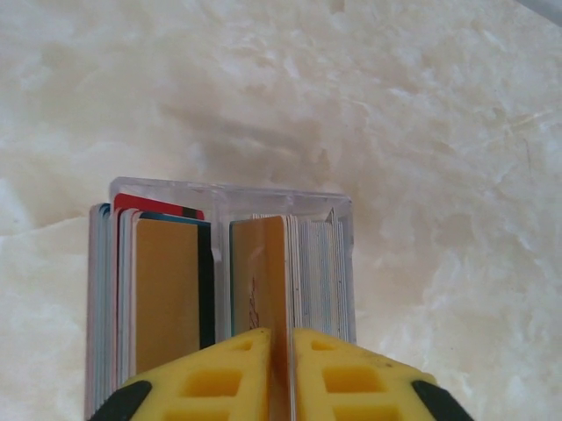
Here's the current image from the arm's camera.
Camera-wise, point 446,307 or point 123,359, which is closer?
Answer: Point 123,359
I'd like the distance from the camera to point 493,152. A rough figure will do.
Answer: 0.27 m
What depth does the camera see point 224,60 at? A rough figure will do.
Answer: 0.20 m
Tell me which of point 362,162 and point 100,283 sits nearer to the lens.
Answer: Point 100,283
What's the distance to point 90,65 from the camera position? A rough figure will do.
Answer: 0.17 m
Please compute the straight-line distance between point 446,307 and point 100,283. A rough figure will do.
Answer: 0.22 m
